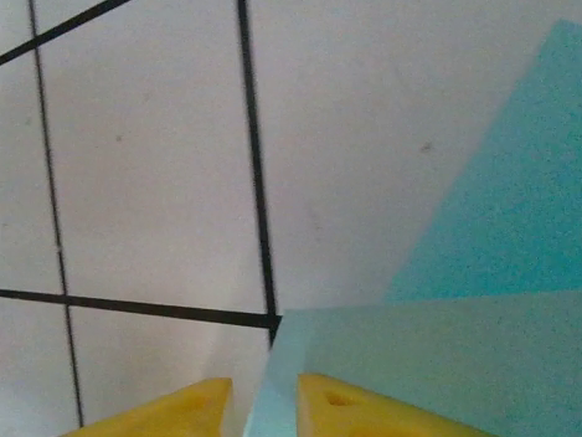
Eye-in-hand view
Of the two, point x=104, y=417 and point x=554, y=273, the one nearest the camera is point x=554, y=273.
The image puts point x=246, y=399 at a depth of 0.139 m.
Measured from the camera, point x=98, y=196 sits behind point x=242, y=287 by 0.032 m.
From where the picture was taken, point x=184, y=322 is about 0.150 m away.
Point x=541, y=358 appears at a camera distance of 0.091 m.
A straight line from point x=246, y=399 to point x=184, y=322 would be 0.030 m long.
